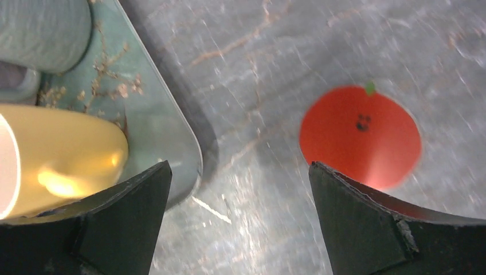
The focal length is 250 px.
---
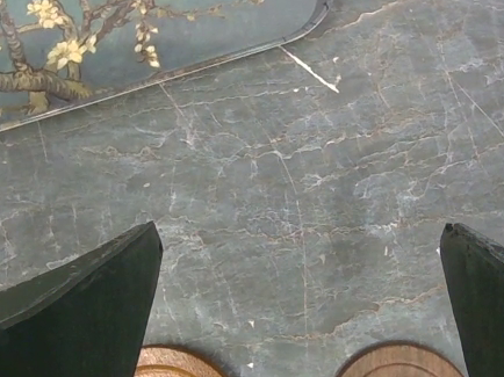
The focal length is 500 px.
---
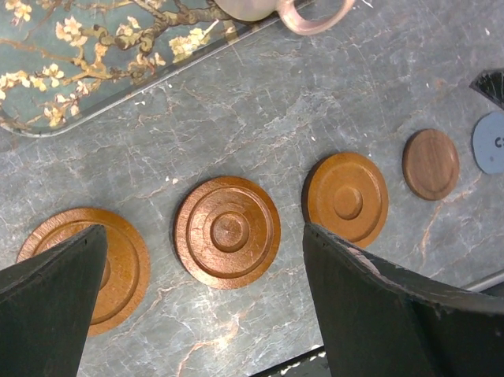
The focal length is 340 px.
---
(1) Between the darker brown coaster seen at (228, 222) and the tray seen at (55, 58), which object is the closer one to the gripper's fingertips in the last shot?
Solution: the darker brown coaster
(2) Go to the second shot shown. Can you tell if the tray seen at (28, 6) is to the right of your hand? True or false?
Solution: false
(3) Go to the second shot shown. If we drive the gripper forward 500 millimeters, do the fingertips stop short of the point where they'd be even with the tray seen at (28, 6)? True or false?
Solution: false
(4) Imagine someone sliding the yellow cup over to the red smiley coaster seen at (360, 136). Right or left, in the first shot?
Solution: right
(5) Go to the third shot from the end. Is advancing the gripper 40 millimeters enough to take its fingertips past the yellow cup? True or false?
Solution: true
